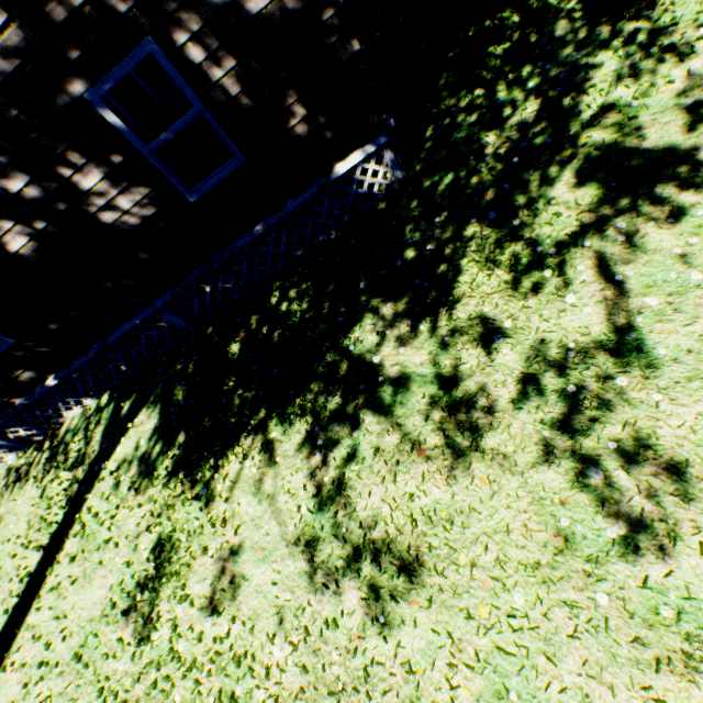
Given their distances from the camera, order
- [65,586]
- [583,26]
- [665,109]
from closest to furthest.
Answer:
[665,109]
[65,586]
[583,26]

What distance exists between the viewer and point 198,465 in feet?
18.3

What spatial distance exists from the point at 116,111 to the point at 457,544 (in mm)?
15842

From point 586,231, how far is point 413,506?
4000mm

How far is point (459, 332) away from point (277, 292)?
3.56 m

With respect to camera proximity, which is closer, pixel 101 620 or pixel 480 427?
pixel 480 427

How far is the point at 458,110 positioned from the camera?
21.7ft

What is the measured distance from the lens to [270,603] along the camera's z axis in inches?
163

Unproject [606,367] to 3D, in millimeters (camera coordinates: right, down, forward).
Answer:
(2656, 166, 3656)

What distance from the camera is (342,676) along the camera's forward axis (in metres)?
3.51

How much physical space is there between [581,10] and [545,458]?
7973mm

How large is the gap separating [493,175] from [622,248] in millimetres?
2223

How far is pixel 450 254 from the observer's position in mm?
5215

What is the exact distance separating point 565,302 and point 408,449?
2.54 m

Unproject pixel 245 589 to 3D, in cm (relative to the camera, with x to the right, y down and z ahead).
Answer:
(-131, 294, 434)

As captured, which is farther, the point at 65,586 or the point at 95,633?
the point at 65,586

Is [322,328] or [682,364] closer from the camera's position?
[682,364]

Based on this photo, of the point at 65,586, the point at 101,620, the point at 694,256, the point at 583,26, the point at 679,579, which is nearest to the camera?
the point at 679,579

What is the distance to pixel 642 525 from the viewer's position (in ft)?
9.95

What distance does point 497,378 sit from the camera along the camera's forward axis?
4121 millimetres

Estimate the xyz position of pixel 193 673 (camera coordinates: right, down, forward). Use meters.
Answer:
(-1.87, 3.82, 4.16)

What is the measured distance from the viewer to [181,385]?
665 centimetres

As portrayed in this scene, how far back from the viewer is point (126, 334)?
6.79 meters
